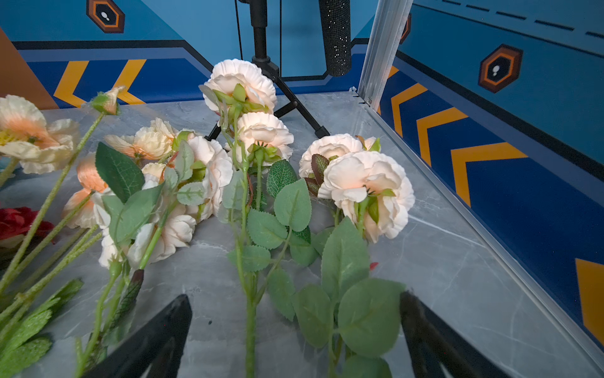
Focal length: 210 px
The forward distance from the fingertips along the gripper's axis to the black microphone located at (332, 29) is 29.3 cm.
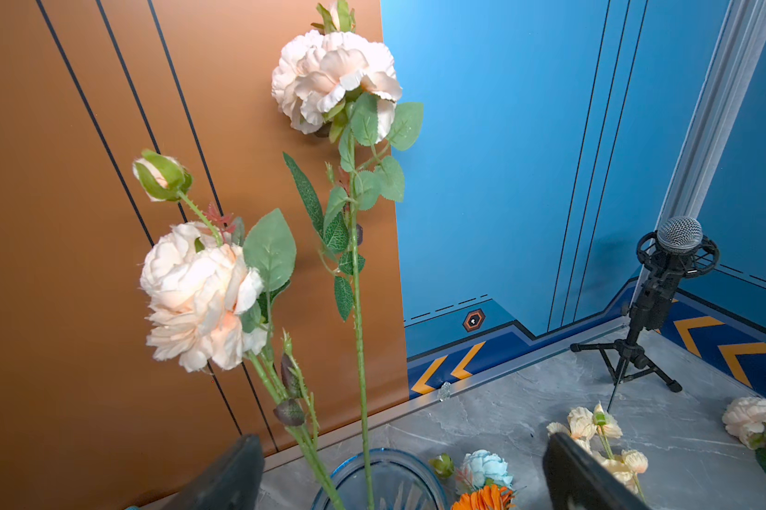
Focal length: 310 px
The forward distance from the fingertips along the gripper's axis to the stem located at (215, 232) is 12.6 cm.
